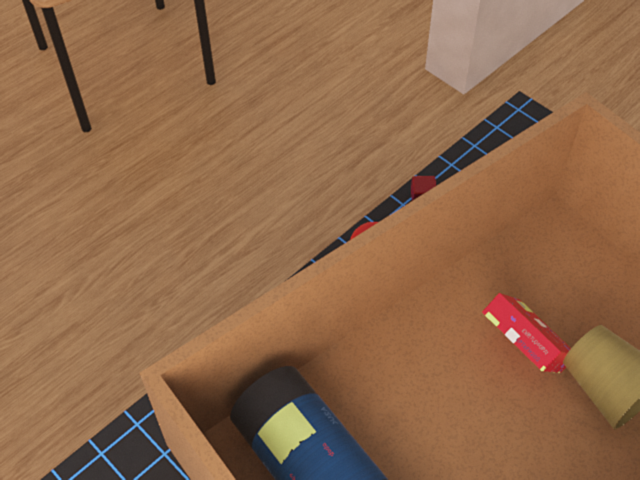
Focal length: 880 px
The scene depth at the box @ (x=528, y=332) is 95 centimetres.
The camera sees the spot at pixel (x=19, y=185) at a depth of 233 centimetres.
A string stretched from the spot at pixel (x=461, y=380) to the box @ (x=528, y=332) would measure 10 centimetres.
Comparing the cup @ (x=607, y=374) with the spot at pixel (x=512, y=132), the nearer to the camera is the cup @ (x=607, y=374).
The range from the camera to the spot at pixel (x=384, y=278) is 99 centimetres.
